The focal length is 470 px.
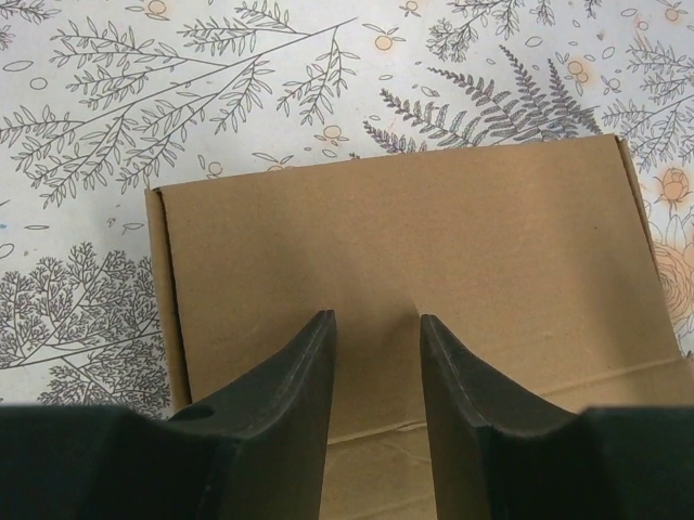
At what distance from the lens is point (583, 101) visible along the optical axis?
0.241m

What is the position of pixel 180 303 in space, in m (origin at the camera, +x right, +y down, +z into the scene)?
(-0.052, 0.014, 0.152)

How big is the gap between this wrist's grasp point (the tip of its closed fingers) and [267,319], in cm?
3.7

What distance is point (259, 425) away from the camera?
6.7cm

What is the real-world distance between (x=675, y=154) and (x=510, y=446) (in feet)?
0.872

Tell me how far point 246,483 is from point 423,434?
107 mm

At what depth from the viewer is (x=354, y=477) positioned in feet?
0.487

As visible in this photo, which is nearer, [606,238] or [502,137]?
[606,238]

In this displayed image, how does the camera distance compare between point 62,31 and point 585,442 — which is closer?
point 585,442

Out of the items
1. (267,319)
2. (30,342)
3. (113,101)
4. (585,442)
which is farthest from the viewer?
(113,101)

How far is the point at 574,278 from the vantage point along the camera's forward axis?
16.3 centimetres

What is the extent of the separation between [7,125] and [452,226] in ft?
0.629

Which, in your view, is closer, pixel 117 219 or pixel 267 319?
pixel 267 319

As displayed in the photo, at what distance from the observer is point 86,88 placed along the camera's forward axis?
215 millimetres

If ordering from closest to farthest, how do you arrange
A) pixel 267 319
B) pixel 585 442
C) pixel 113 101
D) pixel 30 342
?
1. pixel 585 442
2. pixel 267 319
3. pixel 30 342
4. pixel 113 101

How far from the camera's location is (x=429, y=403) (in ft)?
0.404

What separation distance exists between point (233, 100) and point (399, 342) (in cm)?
14.0

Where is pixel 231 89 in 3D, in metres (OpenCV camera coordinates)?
(-0.053, -0.079, 0.222)

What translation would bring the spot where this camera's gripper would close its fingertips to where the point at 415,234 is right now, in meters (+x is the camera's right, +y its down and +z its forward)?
(0.013, -0.029, 0.014)

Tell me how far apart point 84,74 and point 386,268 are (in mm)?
165

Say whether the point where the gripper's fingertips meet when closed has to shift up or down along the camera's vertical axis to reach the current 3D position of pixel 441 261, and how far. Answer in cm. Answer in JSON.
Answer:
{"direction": "up", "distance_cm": 2.0}

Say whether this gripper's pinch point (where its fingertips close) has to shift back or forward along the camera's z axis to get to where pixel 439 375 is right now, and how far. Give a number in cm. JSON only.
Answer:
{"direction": "back", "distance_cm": 4.7}

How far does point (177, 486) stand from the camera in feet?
0.150

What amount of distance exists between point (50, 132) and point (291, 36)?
11.5cm

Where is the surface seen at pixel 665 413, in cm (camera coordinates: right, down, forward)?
(2.3, 1.1, 3.2)

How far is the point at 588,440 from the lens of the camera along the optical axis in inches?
1.42

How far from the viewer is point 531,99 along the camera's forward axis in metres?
0.238
